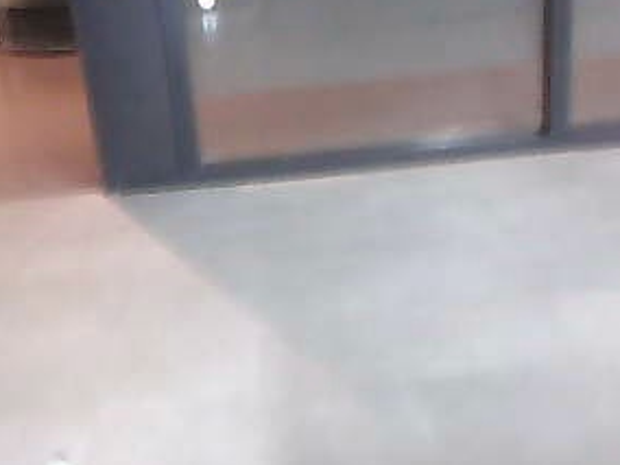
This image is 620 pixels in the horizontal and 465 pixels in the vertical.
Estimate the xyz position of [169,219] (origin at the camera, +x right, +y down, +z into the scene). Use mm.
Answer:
(-386, -37, 2706)

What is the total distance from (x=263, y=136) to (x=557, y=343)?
3.999 ft

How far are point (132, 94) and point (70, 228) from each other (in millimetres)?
425

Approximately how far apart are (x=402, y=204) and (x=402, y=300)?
23.29 inches

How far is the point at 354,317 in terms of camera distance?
2.095 meters

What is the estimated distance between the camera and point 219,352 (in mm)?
1976

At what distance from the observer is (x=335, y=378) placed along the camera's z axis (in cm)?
186.4

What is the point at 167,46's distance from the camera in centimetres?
275.2

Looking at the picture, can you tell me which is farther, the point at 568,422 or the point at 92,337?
the point at 92,337

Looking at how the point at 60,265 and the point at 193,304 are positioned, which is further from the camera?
the point at 60,265

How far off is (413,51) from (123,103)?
0.825 metres

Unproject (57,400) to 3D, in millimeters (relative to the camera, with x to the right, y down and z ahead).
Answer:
(-477, 318, 1833)

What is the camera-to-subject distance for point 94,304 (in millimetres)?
2213

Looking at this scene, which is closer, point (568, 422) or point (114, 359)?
point (568, 422)

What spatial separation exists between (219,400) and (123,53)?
4.276 feet

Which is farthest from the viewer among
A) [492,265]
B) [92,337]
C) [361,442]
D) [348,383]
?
[492,265]

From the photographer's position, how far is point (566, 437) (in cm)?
165.3

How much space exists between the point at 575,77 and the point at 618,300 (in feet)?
3.011

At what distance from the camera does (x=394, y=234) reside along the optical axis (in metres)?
2.512

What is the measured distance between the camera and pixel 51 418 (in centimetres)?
177.8

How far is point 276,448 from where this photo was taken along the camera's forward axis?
165.3cm

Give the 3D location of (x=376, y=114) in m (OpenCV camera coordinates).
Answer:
(0.187, -0.335, 2.880)

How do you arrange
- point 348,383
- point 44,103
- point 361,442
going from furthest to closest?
point 44,103 → point 348,383 → point 361,442
